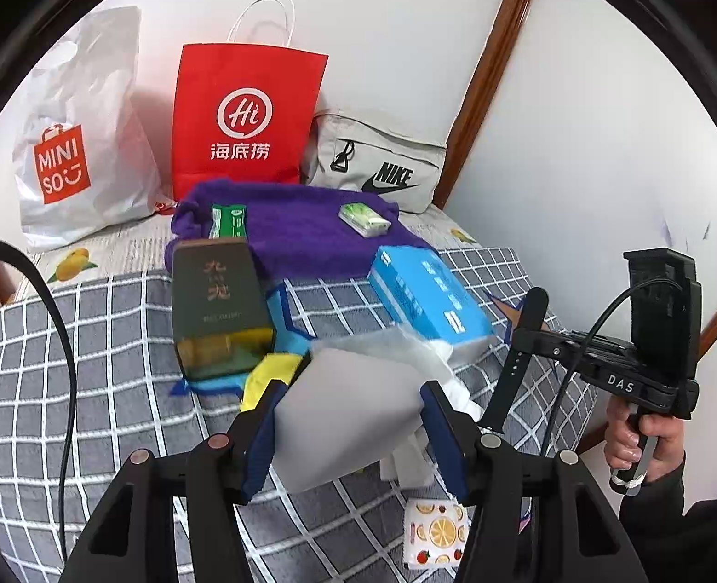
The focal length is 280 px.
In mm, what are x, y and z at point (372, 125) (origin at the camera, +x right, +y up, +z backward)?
(29, 327, -486)

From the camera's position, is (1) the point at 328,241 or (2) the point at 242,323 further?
(1) the point at 328,241

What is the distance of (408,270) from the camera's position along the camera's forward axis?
1.058ft

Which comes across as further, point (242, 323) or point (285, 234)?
point (285, 234)

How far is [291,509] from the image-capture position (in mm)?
152

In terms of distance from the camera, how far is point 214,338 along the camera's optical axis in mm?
181

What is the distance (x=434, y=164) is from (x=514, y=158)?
0.888 feet

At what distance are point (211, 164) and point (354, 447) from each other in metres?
0.457

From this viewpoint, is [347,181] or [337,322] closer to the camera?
[337,322]

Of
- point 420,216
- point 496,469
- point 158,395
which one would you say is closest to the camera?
point 496,469

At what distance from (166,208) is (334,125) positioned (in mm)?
330

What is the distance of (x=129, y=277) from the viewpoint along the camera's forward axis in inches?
9.17

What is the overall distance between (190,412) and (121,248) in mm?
267

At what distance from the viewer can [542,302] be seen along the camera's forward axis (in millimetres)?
192

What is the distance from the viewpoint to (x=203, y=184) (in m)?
0.384

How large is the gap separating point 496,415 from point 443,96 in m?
0.798

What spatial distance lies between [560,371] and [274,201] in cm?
56.3

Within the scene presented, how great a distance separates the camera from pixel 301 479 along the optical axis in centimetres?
9.4

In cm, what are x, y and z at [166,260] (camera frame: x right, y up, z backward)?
(-19.6, 3.6, -24.1)

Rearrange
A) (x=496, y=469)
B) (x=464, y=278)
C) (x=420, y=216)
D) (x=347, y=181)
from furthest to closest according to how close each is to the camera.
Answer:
(x=420, y=216), (x=347, y=181), (x=464, y=278), (x=496, y=469)

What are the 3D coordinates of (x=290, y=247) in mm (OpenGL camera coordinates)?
(-77, 51, -316)

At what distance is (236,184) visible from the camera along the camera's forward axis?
0.412 m

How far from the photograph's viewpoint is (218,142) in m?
0.360
